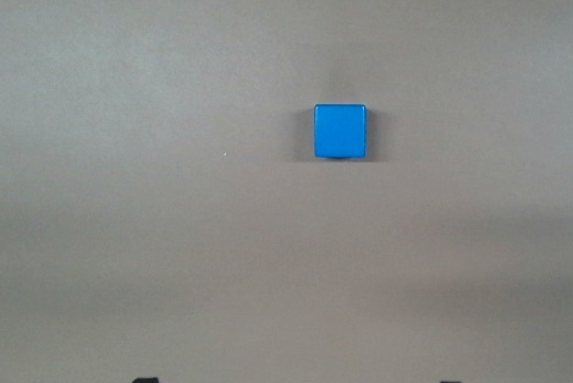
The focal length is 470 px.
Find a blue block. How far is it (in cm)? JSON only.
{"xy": [339, 124], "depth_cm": 45.6}
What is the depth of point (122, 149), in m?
0.509
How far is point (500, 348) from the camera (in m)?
0.546
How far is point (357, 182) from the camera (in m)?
0.511
